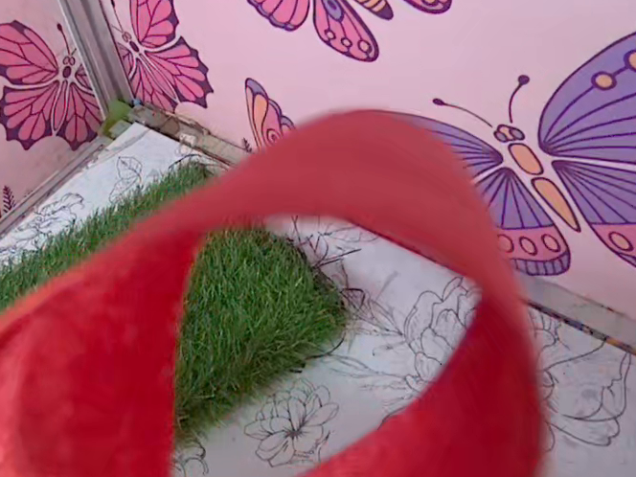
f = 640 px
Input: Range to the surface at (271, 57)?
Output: Measured from the camera, the surface at (271, 57) is 0.575m away.
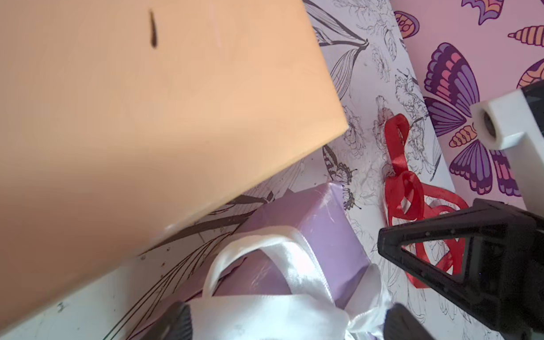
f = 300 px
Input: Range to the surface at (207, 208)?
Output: Measured from the camera, the surface at (207, 208) is 0.089m away.
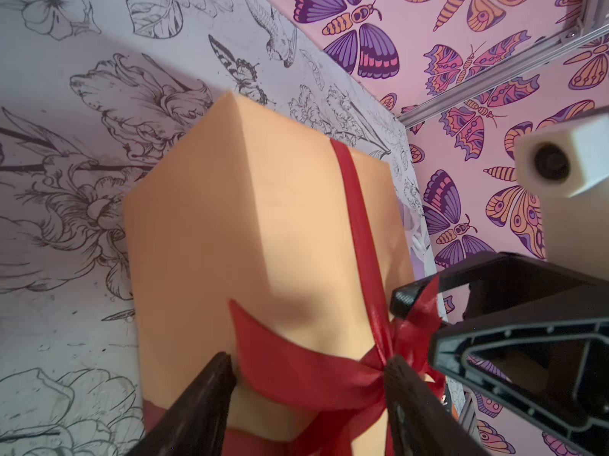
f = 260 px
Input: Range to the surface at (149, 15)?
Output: Measured from the camera, the surface at (149, 15) is 0.226m away.
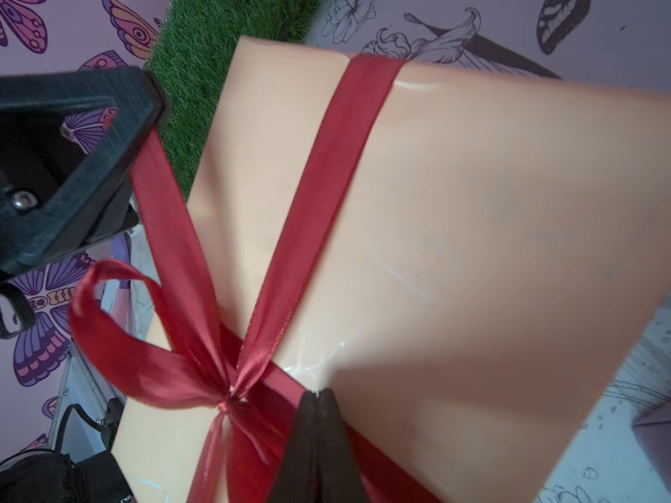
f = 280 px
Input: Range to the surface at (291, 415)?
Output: Measured from the camera, the surface at (291, 415) is 0.103m away.
